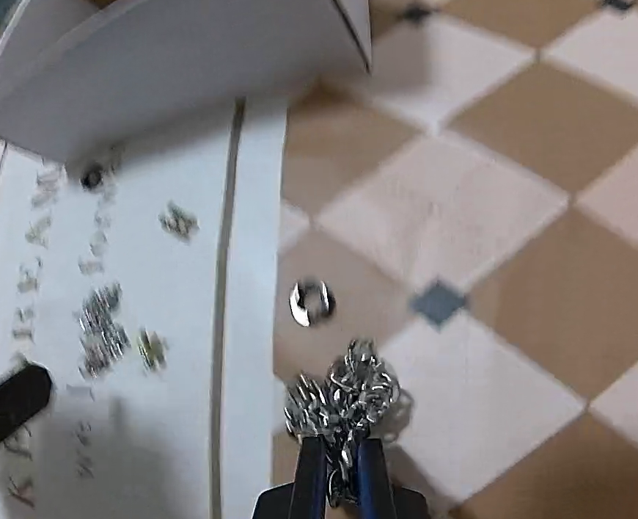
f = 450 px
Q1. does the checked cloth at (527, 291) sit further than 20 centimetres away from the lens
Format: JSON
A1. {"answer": false}

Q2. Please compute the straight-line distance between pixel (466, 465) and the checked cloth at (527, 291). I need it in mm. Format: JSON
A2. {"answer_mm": 52}

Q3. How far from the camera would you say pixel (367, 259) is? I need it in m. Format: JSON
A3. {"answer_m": 0.140}

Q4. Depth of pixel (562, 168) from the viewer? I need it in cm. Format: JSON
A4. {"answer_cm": 12.3}

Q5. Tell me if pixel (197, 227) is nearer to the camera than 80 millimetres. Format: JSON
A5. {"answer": false}

